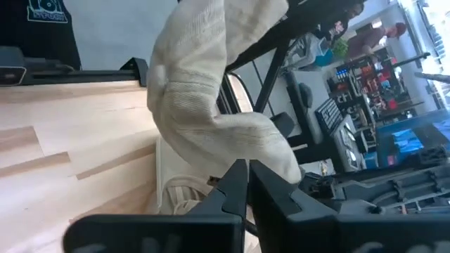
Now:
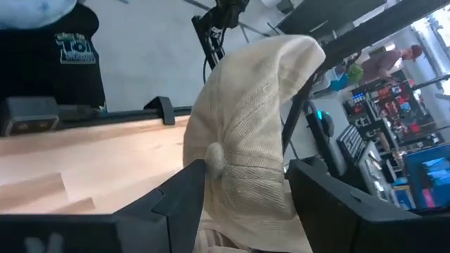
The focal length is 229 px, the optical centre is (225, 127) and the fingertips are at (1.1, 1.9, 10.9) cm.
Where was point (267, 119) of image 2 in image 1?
[209, 46]
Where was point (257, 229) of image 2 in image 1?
[197, 140]
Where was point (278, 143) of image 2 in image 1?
[219, 69]
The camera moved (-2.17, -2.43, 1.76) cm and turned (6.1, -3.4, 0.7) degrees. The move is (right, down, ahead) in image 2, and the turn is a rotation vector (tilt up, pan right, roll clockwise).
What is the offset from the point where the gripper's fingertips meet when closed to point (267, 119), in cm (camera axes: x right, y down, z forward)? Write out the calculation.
Match in image 1: (209, 46)
Lens distortion: small
Without the rotation = (209, 46) rotated by (-6.1, 3.4, -0.7) degrees = (222, 73)
Shift in y = 73 - 119 = -46 px
Pixels from centre = 73 - 127 = -54 px
Depth = (focal length * move down - pixels from centre * move ahead) / shift = (229 * (-2.43) - (-54) * 1.76) / (-46) = (-556.47 - (-95.04)) / (-46) = -461.43 / (-46) = 10.0 cm
Right of the camera = (x - centre x) * depth / focal length = (267 - 225) * 10.0 / 229 = 1.8 cm
Down from the camera = (y - centre y) * depth / focal length = (119 - 127) * 10.0 / 229 = -0.3 cm
Offset = (right, down, depth) - fingertips = (1.8, -0.3, 10.0) - (1.1, 1.9, 10.9) = (0.7, -2.2, -0.9) cm
If I closed now, would that point be between the fingertips? no
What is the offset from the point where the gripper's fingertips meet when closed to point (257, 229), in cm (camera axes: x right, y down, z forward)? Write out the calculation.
Match in image 1: (197, 140)
Lens distortion: small
Without the rotation = (197, 140) rotated by (-6.1, 3.4, -0.7) degrees = (211, 165)
Shift in y = 165 - 229 = -64 px
Pixels from centre = 165 - 127 = 38 px
Depth = (focal length * move down - pixels from centre * move ahead) / shift = (229 * (-2.43) - 38 * 1.76) / (-64) = (-556.47 - 66.88) / (-64) = -623.35 / (-64) = 9.7 cm
Right of the camera = (x - centre x) * depth / focal length = (257 - 225) * 9.7 / 229 = 1.4 cm
Down from the camera = (y - centre y) * depth / focal length = (229 - 127) * 9.7 / 229 = 4.3 cm
Offset = (right, down, depth) - fingertips = (1.4, 4.3, 9.7) - (1.1, 1.9, 10.9) = (0.3, 2.4, -1.2) cm
If I closed now, would that point be between the fingertips? no
